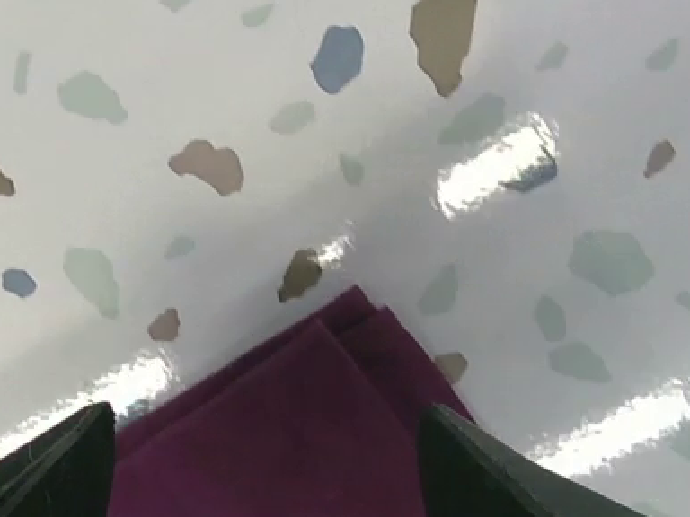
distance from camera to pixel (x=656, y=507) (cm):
18
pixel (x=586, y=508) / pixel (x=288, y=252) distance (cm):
11
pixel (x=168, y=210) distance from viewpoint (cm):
18
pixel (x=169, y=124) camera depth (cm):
18
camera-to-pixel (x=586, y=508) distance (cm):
9
